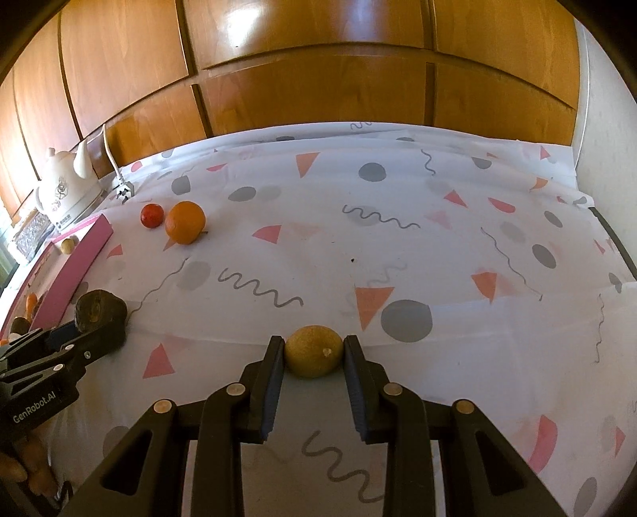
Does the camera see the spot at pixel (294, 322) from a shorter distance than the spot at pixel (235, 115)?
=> Yep.
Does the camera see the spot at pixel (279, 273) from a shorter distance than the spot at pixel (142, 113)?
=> Yep.
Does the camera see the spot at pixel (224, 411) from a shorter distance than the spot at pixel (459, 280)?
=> Yep.
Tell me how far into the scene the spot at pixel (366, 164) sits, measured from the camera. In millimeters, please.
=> 237
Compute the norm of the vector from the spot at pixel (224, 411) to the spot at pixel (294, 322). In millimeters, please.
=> 75
